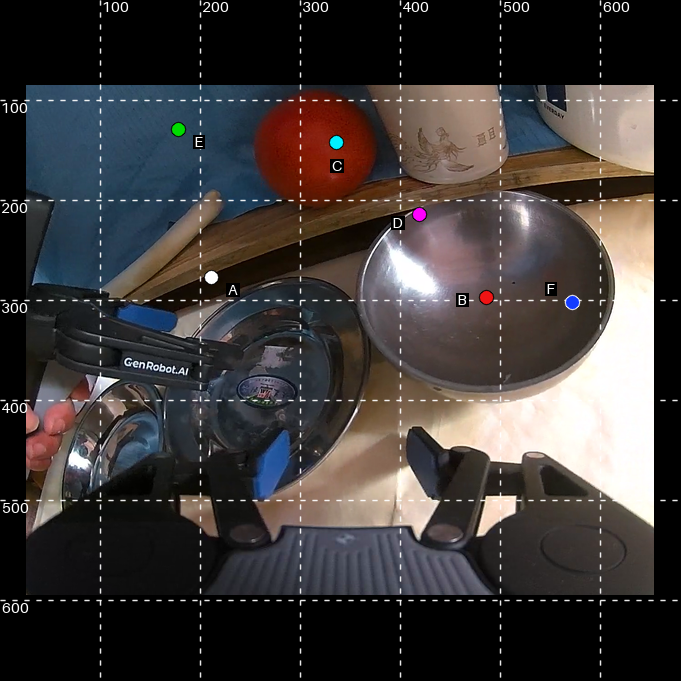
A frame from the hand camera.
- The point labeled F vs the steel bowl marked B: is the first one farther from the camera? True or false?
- false
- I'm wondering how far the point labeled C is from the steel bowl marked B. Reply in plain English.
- The actual distance between the steel bowl marked B and the point labeled C is close to 114 mm.
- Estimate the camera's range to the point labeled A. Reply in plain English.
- In this image, the depth of the point labeled A is roughly 268 mm.
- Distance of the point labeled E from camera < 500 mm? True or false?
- true
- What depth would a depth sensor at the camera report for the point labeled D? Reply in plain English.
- Seen from the camera, the point labeled D lies at a depth of 171 mm.
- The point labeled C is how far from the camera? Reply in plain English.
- The depth at the point labeled C is 154 mm.
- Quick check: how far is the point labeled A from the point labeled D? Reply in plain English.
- The distance of the point labeled A from the point labeled D is about 181 mm.
